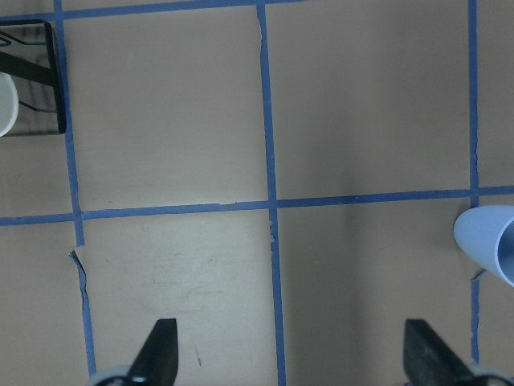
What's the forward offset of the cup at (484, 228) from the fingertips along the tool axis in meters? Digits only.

0.215

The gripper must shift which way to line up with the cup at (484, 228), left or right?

right

